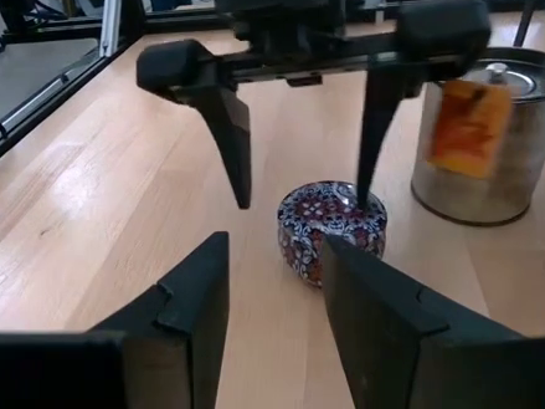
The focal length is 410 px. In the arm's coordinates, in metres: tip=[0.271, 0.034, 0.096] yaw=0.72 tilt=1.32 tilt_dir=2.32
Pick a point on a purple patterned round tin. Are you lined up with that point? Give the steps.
Purple patterned round tin: at (319, 210)
Going straight down, the gripper lands: below the image
Offset right in the image ≈ 0.024 m
Offset up in the image ≈ 0.101 m
Image right, in the arm's axes = (cos(yaw), sin(yaw)) = (cos(0.72), sin(0.72)) = (0.752, 0.659)
Image up, in the arm's axes = (-sin(yaw), cos(yaw)) = (-0.659, 0.752)
Move = offset right * image right + offset up * image up = 0.024 * (0.752, 0.659) + 0.101 * (-0.659, 0.752) = (-0.049, 0.092) m
Goal = tip + move = (0.271, 0.034) + (-0.049, 0.092) = (0.222, 0.126) m
Length of the move = sqrt((-0.049)^2 + 0.092^2) = 0.104 m
Lined up (within 0.02 m)? 0.104 >= 0.02, so no
